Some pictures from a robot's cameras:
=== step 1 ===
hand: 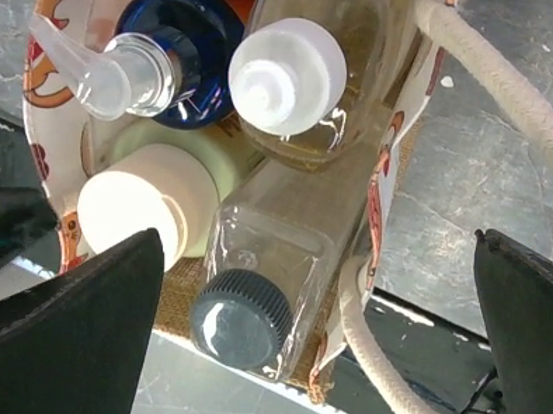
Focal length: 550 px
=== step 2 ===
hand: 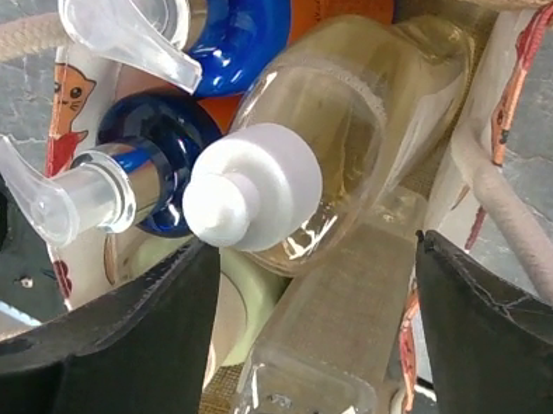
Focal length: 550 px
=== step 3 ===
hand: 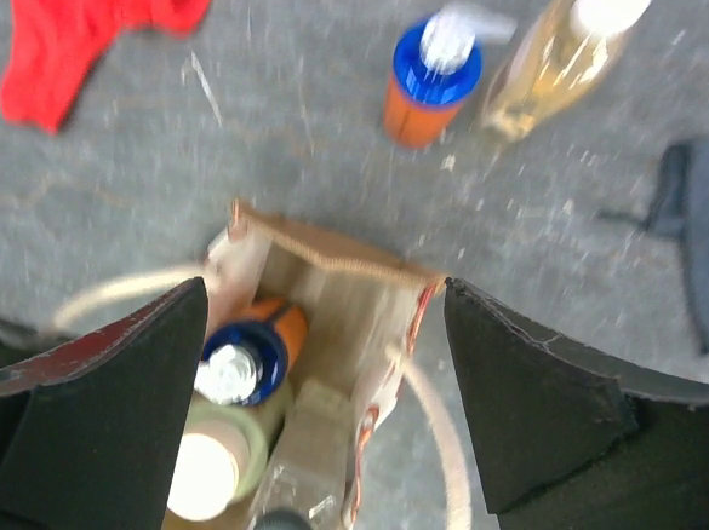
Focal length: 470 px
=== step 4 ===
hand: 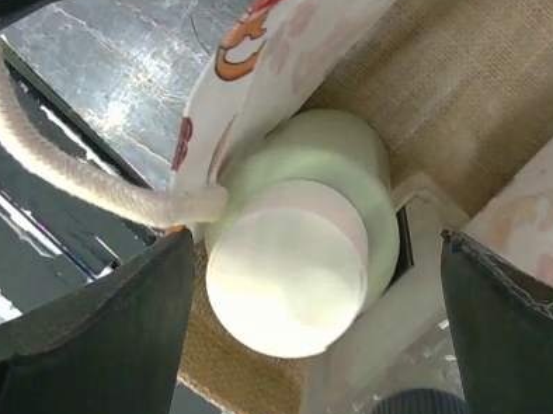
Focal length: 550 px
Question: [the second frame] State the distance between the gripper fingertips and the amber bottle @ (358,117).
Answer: I estimate 0.038 m.

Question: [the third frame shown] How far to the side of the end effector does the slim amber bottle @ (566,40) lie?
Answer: It comes to 0.135 m right.

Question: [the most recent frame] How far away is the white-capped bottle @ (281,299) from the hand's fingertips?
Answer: My estimate: 0.021 m.

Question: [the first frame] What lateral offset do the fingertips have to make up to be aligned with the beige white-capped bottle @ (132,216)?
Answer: Roughly 0.072 m left.

